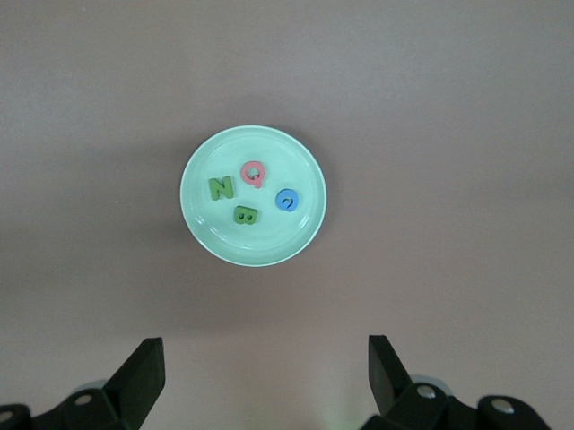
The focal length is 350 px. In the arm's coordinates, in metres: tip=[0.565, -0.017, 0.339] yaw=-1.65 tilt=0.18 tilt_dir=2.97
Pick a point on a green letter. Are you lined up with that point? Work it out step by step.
Green letter: pixel (244, 215)
Spot straight below the gripper: (282, 188)
Offset right in the image ≈ -0.055 m
Offset up in the image ≈ -0.038 m
Image right, in the arm's axes = (cos(yaw), sin(yaw)) = (cos(-1.65), sin(-1.65)) = (-0.079, -0.997)
Image up, in the arm's axes = (-sin(yaw), cos(yaw)) = (0.997, -0.079)
Move = offset right × image right + offset up × image up = -0.055 × (-0.079, -0.997) + (-0.038) × (0.997, -0.079) = (-0.034, 0.058) m
New position = tip + move = (0.565, -0.017) + (-0.034, 0.058) = (0.531, 0.041) m
Length of the move = √((-0.034)² + 0.058²) = 0.067 m
Lined up (within 0.02 m)? 0.067 ≥ 0.02, so no
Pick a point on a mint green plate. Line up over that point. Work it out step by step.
Mint green plate: pixel (280, 233)
Spot straight below the gripper: (282, 188)
Offset right in the image ≈ -0.005 m
Offset up in the image ≈ -0.068 m
Image right, in the arm's axes = (cos(yaw), sin(yaw)) = (cos(-1.65), sin(-1.65)) = (-0.079, -0.997)
Image up, in the arm's axes = (-sin(yaw), cos(yaw)) = (0.997, -0.079)
Move = offset right × image right + offset up × image up = -0.005 × (-0.079, -0.997) + (-0.068) × (0.997, -0.079) = (-0.067, 0.010) m
New position = tip + move = (0.565, -0.017) + (-0.067, 0.010) = (0.498, -0.007) m
Length of the move = √((-0.067)² + 0.010²) = 0.068 m
Lined up already (within 0.02 m)? 0.068 ≥ 0.02, so no
